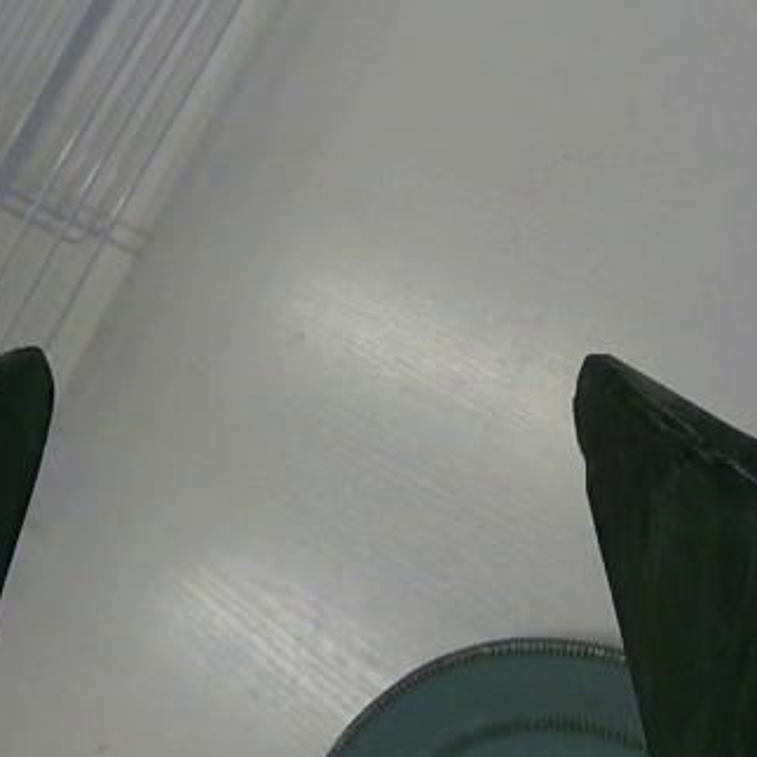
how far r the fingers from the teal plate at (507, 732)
Close to 0.257m.
